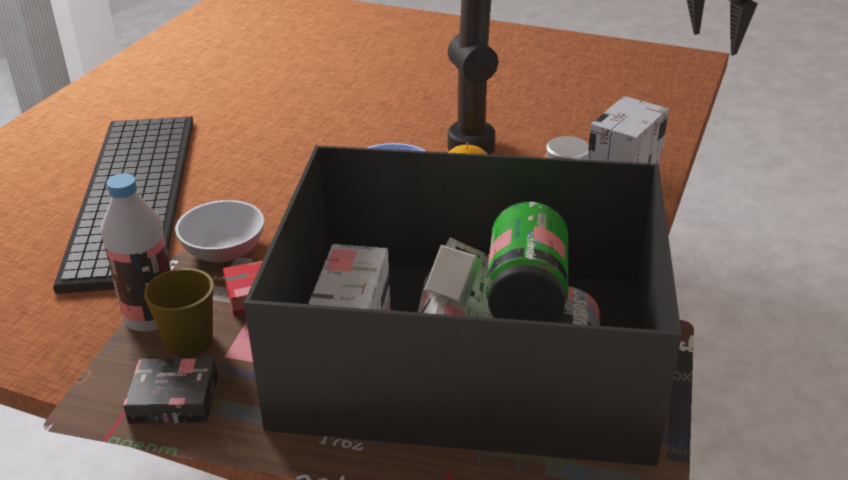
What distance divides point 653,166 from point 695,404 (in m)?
1.099

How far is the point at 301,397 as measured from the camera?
0.955 m

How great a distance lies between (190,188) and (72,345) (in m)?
0.347

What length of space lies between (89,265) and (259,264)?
21.9cm

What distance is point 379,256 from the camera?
42.18 inches

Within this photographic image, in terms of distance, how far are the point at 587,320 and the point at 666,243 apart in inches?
4.70

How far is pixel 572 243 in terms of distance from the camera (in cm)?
116.3

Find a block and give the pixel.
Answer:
(453, 275)

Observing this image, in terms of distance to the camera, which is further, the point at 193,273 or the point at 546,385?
the point at 193,273

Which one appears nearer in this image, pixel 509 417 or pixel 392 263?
pixel 509 417

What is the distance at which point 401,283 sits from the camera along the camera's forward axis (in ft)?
3.894

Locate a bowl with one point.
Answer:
(220, 230)

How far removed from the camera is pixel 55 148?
4.874 feet

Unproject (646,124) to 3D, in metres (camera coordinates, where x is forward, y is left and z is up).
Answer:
(1.188, -0.276, 0.143)

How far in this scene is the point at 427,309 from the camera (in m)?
1.046

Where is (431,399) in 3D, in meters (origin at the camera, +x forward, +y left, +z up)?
(0.933, -0.007, -0.155)

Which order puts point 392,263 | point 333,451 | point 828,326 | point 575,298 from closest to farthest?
point 333,451
point 575,298
point 392,263
point 828,326

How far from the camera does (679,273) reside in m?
2.424

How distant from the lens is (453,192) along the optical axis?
1.143m
